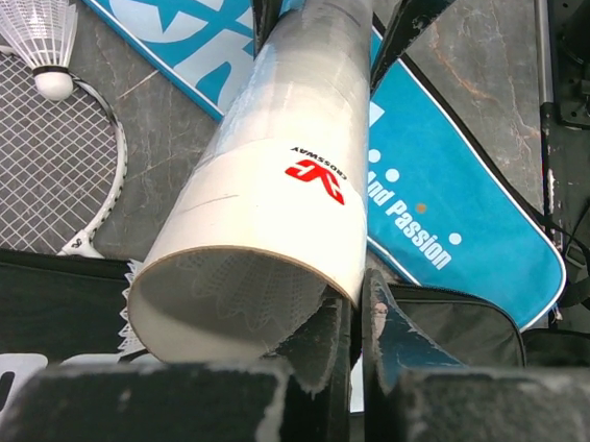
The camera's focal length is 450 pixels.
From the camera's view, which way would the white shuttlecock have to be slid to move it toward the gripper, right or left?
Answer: Right
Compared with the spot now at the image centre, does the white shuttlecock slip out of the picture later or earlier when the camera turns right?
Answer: Earlier
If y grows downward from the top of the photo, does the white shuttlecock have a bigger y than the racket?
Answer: No
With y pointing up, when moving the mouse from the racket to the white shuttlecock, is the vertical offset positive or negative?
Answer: Positive
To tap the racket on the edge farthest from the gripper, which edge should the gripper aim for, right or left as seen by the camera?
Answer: Left
